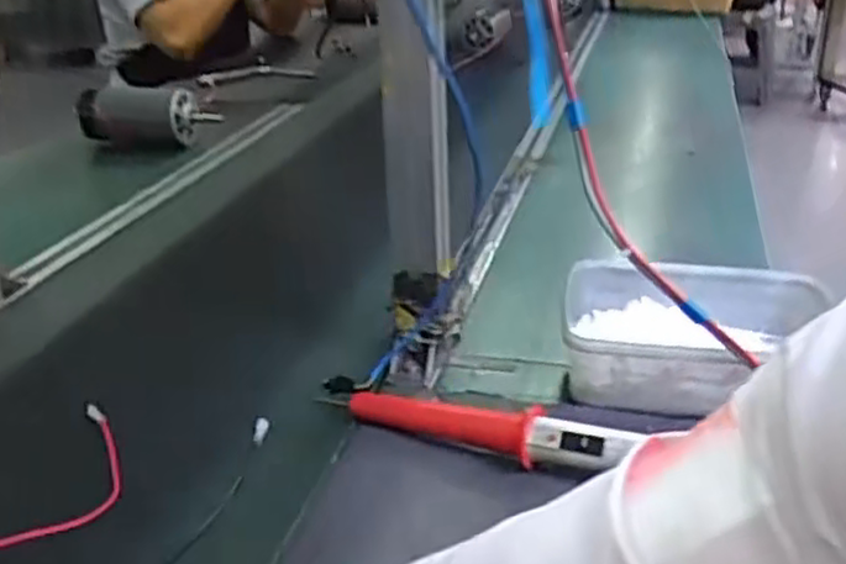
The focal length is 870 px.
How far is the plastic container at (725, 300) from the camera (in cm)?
70.8
